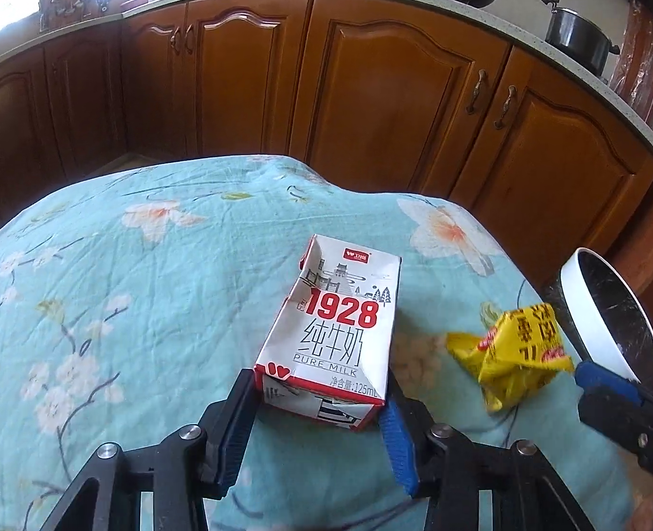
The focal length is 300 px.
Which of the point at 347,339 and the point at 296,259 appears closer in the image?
the point at 347,339

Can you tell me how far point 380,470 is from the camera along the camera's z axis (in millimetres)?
110

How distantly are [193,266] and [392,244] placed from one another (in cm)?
14.3

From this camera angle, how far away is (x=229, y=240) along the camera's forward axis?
7.85 inches

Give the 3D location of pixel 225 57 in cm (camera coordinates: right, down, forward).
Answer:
(-31.4, -69.2, 76.2)

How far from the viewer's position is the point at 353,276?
0.463 ft

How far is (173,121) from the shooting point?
3.369 feet

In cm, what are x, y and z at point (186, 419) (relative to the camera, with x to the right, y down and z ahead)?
(-6.4, 6.9, 11.4)

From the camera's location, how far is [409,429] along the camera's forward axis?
0.078 metres

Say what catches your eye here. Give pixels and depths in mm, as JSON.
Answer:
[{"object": "milk carton", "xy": [334, 336], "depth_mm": 115}, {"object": "table", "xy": [129, 307], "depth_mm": 149}]

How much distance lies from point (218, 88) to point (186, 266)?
0.952 meters

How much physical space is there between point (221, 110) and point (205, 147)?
0.624ft

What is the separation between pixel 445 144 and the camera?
2.162ft

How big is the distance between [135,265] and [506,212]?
0.789 m

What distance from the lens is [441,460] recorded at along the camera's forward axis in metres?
0.066

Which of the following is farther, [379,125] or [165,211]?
[379,125]

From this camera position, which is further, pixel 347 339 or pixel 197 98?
pixel 197 98

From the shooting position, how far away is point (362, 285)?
13.7cm
